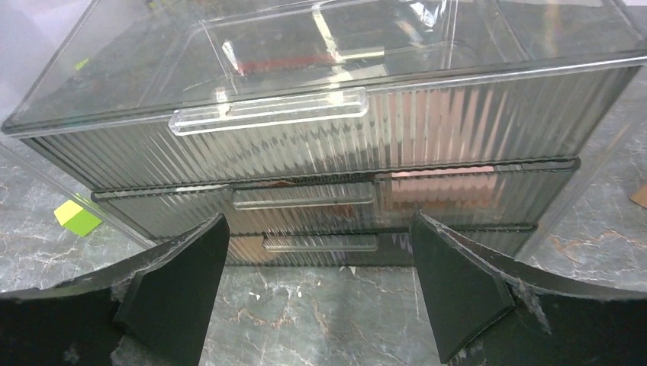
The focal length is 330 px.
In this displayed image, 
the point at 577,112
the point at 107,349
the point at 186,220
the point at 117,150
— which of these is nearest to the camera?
the point at 107,349

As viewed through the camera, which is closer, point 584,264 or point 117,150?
point 117,150

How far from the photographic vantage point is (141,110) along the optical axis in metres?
0.13

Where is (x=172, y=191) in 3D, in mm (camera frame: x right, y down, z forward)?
(-74, 3, 163)

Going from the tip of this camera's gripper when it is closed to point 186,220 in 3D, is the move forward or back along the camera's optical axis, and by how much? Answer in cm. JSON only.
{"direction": "forward", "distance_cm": 3.6}

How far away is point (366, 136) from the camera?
123mm

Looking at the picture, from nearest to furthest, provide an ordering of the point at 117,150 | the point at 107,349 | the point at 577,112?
the point at 107,349, the point at 577,112, the point at 117,150

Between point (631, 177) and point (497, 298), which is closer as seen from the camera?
point (497, 298)

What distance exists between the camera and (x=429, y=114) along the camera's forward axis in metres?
0.12

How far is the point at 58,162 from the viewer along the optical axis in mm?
148

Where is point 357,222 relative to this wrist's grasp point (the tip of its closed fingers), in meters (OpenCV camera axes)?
(0.020, 0.003, 0.023)

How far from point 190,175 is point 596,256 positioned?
25.1 centimetres

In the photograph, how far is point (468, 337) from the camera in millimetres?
91

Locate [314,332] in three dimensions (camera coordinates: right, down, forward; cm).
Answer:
(-0.5, 9.9, 21.9)

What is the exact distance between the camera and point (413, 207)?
15.7 cm

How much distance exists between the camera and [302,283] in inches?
9.45

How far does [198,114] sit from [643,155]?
0.31m

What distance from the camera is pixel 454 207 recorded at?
6.03 inches

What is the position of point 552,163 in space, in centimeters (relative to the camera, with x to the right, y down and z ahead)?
(9.2, -0.8, 13.0)

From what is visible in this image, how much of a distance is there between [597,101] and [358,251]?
0.13 m

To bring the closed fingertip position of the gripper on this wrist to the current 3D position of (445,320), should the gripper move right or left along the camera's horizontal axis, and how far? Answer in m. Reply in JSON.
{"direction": "right", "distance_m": 0.042}

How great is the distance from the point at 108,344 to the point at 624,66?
15.4cm

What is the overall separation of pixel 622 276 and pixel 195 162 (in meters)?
0.26

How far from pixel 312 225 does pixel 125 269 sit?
0.11m

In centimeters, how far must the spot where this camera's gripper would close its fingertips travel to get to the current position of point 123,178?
9.5

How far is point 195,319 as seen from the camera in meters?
0.11
